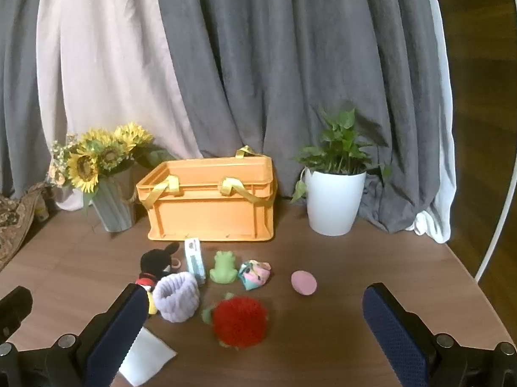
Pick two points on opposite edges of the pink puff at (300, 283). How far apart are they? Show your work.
Real span ≈ 4.3 cm
Edges: (291, 283), (317, 283)
Span in pixels = 317 - 291 = 26 px
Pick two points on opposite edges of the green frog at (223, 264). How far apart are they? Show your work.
Real span ≈ 5.9 cm
Edges: (223, 251), (223, 284)
Span in pixels = 284 - 251 = 33 px
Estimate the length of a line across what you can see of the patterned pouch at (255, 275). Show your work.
Real span ≈ 4.9 cm
Edges: (250, 259), (259, 287)
Span in pixels = √((259 - 250)² + (287 - 259)²) = 29 px
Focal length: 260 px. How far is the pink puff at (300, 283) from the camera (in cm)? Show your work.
Distance = focal length × real span / span in pixels = 260 × 4.3 / 26 = 43.0 cm
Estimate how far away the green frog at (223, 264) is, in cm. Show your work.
Distance = focal length × real span / span in pixels = 260 × 5.9 / 33 = 46.5 cm
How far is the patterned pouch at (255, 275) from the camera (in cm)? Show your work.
Distance = focal length × real span / span in pixels = 260 × 4.9 / 29 = 43.9 cm
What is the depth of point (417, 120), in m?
0.450
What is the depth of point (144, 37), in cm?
53.4
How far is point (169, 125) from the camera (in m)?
0.645
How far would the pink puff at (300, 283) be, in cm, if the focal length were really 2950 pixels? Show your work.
Distance = focal length × real span / span in pixels = 2950 × 4.3 / 26 = 487.9 cm
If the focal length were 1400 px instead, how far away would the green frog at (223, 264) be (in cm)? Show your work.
Distance = focal length × real span / span in pixels = 1400 × 5.9 / 33 = 250.3 cm
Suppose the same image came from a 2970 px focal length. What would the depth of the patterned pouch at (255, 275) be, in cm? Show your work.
Distance = focal length × real span / span in pixels = 2970 × 4.9 / 29 = 501.8 cm
